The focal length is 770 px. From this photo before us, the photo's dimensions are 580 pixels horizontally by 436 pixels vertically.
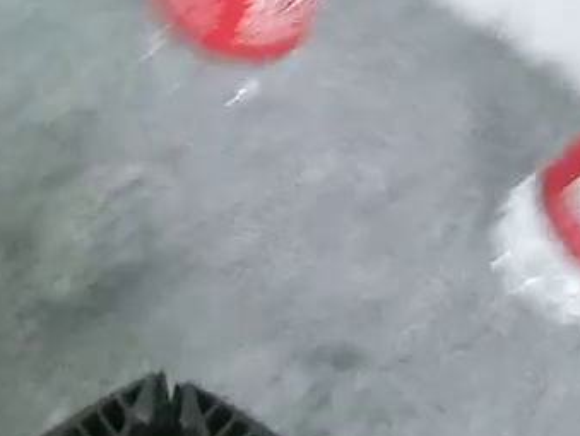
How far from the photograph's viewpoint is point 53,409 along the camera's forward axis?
0.230 metres

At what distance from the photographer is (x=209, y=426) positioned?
0.118 m

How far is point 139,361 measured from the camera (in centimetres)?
24.4

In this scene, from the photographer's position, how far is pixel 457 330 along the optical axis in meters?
0.281

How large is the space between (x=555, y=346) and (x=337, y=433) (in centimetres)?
8.9

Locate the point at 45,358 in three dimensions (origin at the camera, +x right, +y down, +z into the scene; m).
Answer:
(-0.077, 0.044, 0.236)

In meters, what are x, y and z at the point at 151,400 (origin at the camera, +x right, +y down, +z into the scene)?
(-0.022, 0.030, 0.123)

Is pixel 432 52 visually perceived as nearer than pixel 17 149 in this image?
No

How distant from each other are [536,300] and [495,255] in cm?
2.1

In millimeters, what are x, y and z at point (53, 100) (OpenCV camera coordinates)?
(-85, -43, 275)

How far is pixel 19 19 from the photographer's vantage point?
0.285 meters

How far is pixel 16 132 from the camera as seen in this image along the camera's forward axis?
266 millimetres

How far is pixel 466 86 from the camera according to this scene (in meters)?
0.331

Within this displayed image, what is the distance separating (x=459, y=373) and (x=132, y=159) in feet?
0.448

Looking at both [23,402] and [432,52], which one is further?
[432,52]

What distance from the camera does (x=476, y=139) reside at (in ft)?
1.051

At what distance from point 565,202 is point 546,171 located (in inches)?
0.84

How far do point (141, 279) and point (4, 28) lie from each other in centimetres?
11.0

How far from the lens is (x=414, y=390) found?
26.7cm

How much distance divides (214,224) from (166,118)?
0.045 metres
